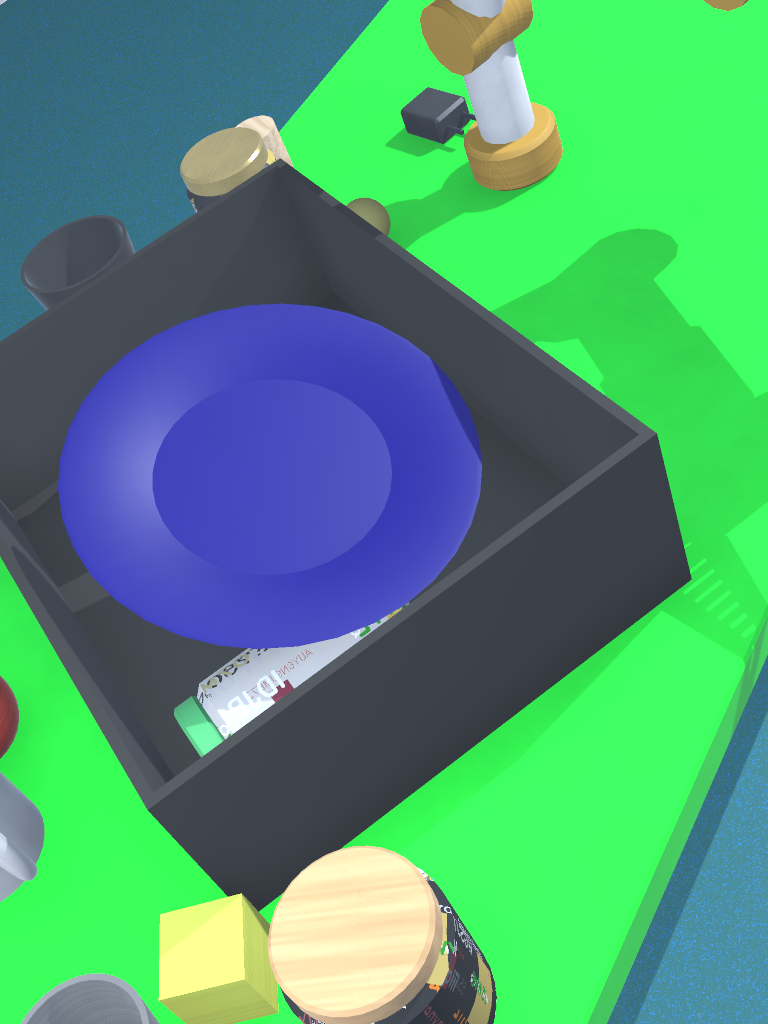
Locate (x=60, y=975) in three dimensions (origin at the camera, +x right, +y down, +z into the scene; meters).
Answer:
(-0.170, 0.244, 0.694)

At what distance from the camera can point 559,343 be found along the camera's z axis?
0.885 meters

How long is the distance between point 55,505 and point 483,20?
0.453 metres

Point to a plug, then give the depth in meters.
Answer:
[436, 115], 1.068 meters

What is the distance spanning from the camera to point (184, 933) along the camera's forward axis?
63.7cm

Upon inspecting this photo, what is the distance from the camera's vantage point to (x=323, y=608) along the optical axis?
0.680m

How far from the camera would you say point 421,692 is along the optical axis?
655 mm

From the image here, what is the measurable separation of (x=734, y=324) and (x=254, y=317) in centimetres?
30.8

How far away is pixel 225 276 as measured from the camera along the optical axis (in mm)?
937

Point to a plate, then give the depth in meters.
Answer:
(270, 476), 0.736 meters

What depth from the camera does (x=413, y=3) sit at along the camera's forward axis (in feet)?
4.106

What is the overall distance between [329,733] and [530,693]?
5.01 inches

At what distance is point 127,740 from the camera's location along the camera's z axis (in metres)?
0.646

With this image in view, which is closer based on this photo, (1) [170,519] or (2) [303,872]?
(2) [303,872]

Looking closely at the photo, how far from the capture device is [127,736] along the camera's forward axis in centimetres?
65.9

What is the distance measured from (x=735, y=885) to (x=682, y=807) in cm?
74.0

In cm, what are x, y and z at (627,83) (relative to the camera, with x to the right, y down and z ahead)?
(19.5, -34.3, 105.6)

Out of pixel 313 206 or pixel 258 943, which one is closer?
pixel 258 943
